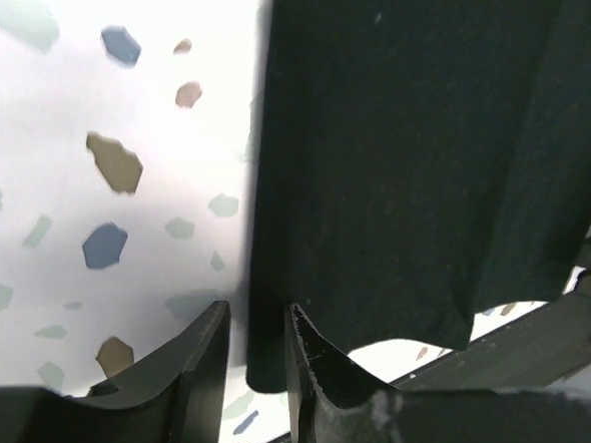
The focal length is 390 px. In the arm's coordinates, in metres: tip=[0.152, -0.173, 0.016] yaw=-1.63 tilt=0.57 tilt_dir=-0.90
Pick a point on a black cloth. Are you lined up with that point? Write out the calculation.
Black cloth: pixel (423, 202)
Spot straight below the gripper: (248, 299)
Offset right in the picture ≈ 0.083 m
Offset up in the picture ≈ 0.028 m
Picture right, in the arm's axes = (cos(yaw), sin(yaw)) = (cos(-1.63), sin(-1.63)) = (-0.059, -0.998)
Picture up, in the arm's axes = (-sin(yaw), cos(yaw)) = (0.998, -0.059)
Move = offset right × picture right + offset up × picture up = 0.083 × (-0.059, -0.998) + 0.028 × (0.998, -0.059) = (0.023, -0.084) m
Target = tip + move = (0.152, -0.173) + (0.023, -0.084) = (0.175, -0.257) m
Distance to move = √(0.023² + (-0.084)²) = 0.087 m
Lined up (within 0.02 m)? 0.087 ≥ 0.02, so no
